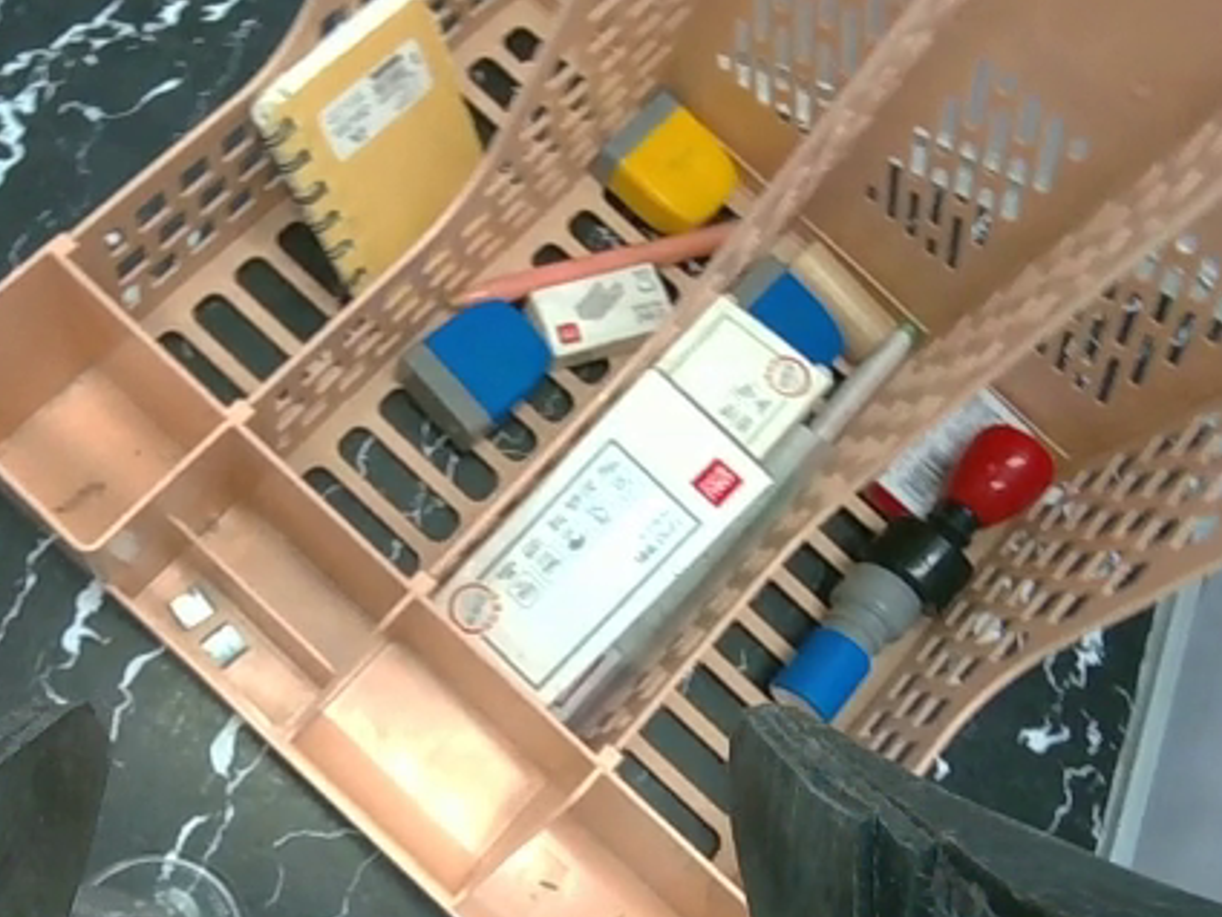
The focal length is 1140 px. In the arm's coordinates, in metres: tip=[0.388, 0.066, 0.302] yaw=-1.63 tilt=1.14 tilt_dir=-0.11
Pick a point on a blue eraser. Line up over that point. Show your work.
Blue eraser: at (479, 361)
Going straight down, the gripper lands at: (333, 833)
Gap right in the image ≈ 0.052 m
Gap up in the image ≈ 0.178 m
Image right, in the arm's axes = (cos(yaw), sin(yaw)) = (cos(-1.63), sin(-1.63)) = (-0.059, -0.998)
Image up, in the arm's axes = (-sin(yaw), cos(yaw)) = (0.998, -0.059)
Move = gap right × image right + gap up × image up = 0.052 × (-0.059, -0.998) + 0.178 × (0.998, -0.059) = (0.175, -0.062) m
Goal = tip + move = (0.388, 0.066) + (0.175, -0.062) = (0.563, 0.004) m
Length of the move = √(0.175² + (-0.062)²) = 0.186 m
Already lined up (within 0.02 m)? 0.186 ≥ 0.02, so no
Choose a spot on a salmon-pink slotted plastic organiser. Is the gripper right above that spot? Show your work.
Salmon-pink slotted plastic organiser: at (1056, 131)
Going straight down, the gripper lands at: (333, 833)
Gap right in the image ≈ 0.229 m
Gap up in the image ≈ 0.223 m
Image right, in the arm's axes = (cos(yaw), sin(yaw)) = (cos(-1.63), sin(-1.63)) = (-0.059, -0.998)
Image up, in the arm's axes = (-sin(yaw), cos(yaw)) = (0.998, -0.059)
Move = gap right × image right + gap up × image up = 0.229 × (-0.059, -0.998) + 0.223 × (0.998, -0.059) = (0.209, -0.242) m
Goal = tip + move = (0.388, 0.066) + (0.209, -0.242) = (0.597, -0.176) m
Length of the move = √(0.209² + (-0.242)²) = 0.320 m
Lined up (within 0.02 m)? 0.320 ≥ 0.02, so no
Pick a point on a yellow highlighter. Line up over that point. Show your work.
Yellow highlighter: at (667, 165)
Going straight down, the gripper lands at: (333, 833)
Gap right in the image ≈ 0.131 m
Gap up in the image ≈ 0.272 m
Image right, in the arm's axes = (cos(yaw), sin(yaw)) = (cos(-1.63), sin(-1.63)) = (-0.059, -0.998)
Image up, in the arm's axes = (-sin(yaw), cos(yaw)) = (0.998, -0.059)
Move = gap right × image right + gap up × image up = 0.131 × (-0.059, -0.998) + 0.272 × (0.998, -0.059) = (0.264, -0.147) m
Goal = tip + move = (0.388, 0.066) + (0.264, -0.147) = (0.652, -0.081) m
Length of the move = √(0.264² + (-0.147)²) = 0.302 m
Already lined up (within 0.02 m)? 0.302 ≥ 0.02, so no
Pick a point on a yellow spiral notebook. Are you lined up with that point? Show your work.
Yellow spiral notebook: at (370, 136)
Going straight down, the gripper lands at: (333, 833)
Gap right in the image ≈ 0.005 m
Gap up in the image ≈ 0.245 m
Image right, in the arm's axes = (cos(yaw), sin(yaw)) = (cos(-1.63), sin(-1.63)) = (-0.059, -0.998)
Image up, in the arm's axes = (-sin(yaw), cos(yaw)) = (0.998, -0.059)
Move = gap right × image right + gap up × image up = 0.005 × (-0.059, -0.998) + 0.245 × (0.998, -0.059) = (0.244, -0.019) m
Goal = tip + move = (0.388, 0.066) + (0.244, -0.019) = (0.632, 0.047) m
Length of the move = √(0.244² + (-0.019)²) = 0.245 m
Lined up (within 0.02 m)? 0.245 ≥ 0.02, so no
